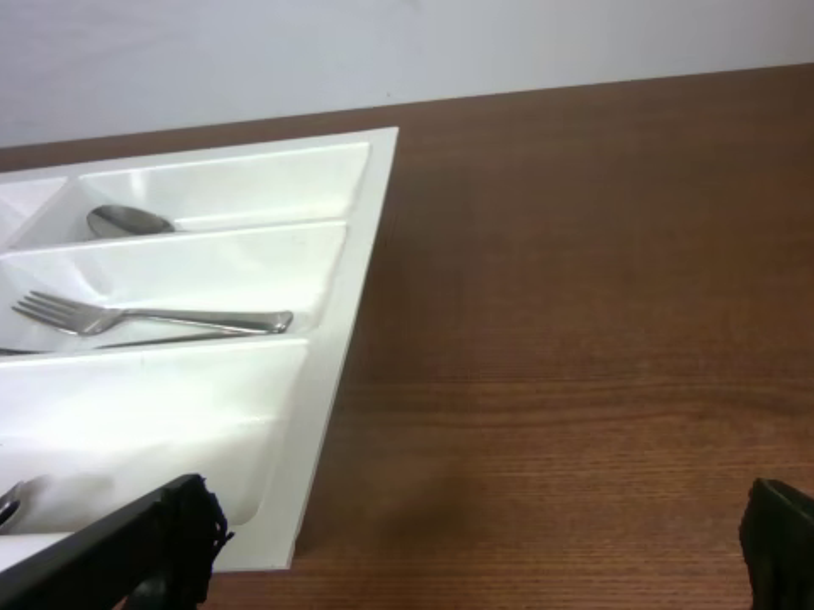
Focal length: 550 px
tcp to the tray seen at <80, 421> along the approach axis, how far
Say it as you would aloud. Eight inches.
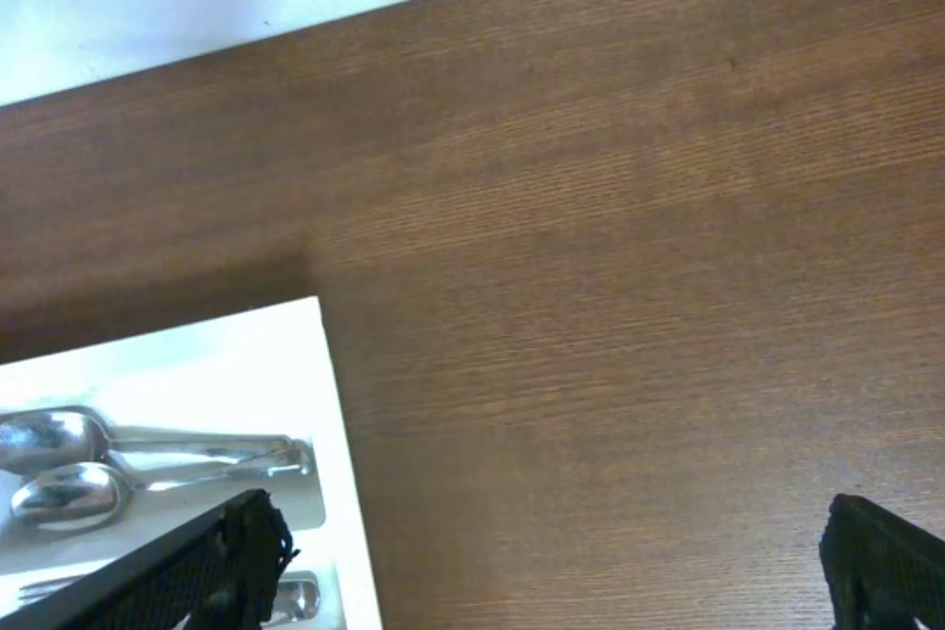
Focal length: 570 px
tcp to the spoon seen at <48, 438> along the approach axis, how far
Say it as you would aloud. Eight inches.
